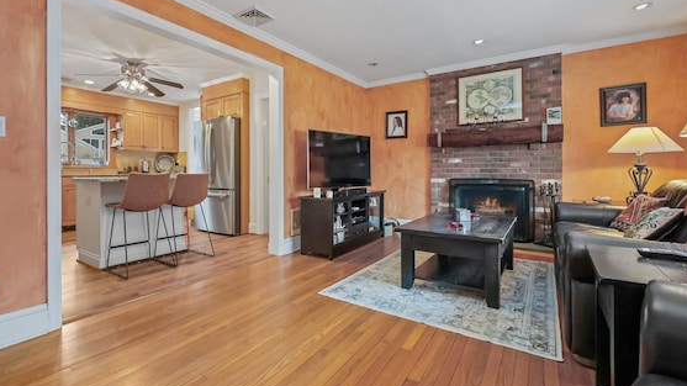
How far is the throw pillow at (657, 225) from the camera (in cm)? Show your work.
Edge pixels: (625, 235), (683, 209)
Actual span ≈ 38.9 cm
Span in pixels = √((683 - 625)² + (235 - 209)²) = 64 px
Focal length ≈ 320 px
Distance from the camera = focal length × actual span / span in pixels = 320 × 38.9 / 64 = 194.5 cm
